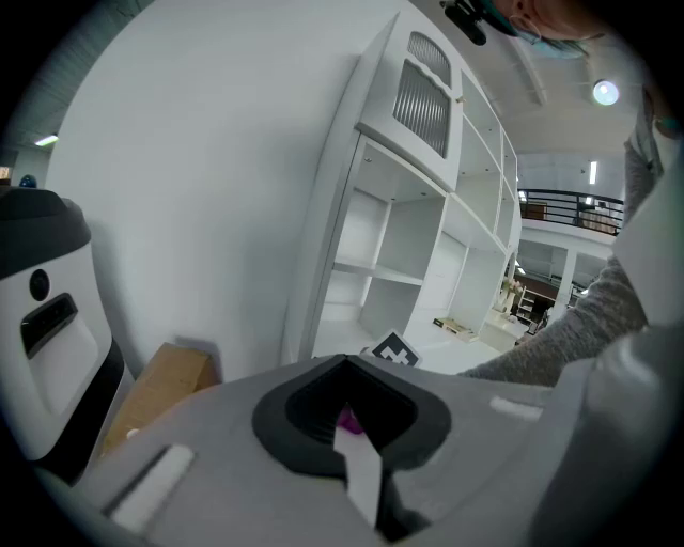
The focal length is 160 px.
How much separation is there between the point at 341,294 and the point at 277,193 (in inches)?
15.59

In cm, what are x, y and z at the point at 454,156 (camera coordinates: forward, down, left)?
(31.7, -31.3, -28.7)

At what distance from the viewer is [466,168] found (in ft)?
1.88

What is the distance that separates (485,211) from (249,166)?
92.3 cm

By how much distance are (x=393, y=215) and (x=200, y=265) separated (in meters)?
0.65

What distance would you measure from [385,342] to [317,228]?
238 millimetres

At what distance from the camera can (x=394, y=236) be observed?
1.713 feet

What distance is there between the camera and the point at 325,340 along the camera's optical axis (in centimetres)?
45.1

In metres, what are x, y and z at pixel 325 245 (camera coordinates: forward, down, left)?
(0.271, -0.052, 0.034)

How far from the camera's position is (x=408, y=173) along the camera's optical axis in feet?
1.02

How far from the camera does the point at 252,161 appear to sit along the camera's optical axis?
365 millimetres

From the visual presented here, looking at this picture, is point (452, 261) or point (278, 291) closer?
point (278, 291)

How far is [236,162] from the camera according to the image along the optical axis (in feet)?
1.14

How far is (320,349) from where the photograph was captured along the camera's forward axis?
0.40 m

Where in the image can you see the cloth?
(347, 420)

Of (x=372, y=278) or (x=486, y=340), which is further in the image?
(x=486, y=340)

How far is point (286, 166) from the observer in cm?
40.3

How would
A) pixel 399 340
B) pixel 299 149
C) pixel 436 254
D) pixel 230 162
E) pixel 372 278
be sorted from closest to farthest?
pixel 399 340, pixel 230 162, pixel 299 149, pixel 372 278, pixel 436 254
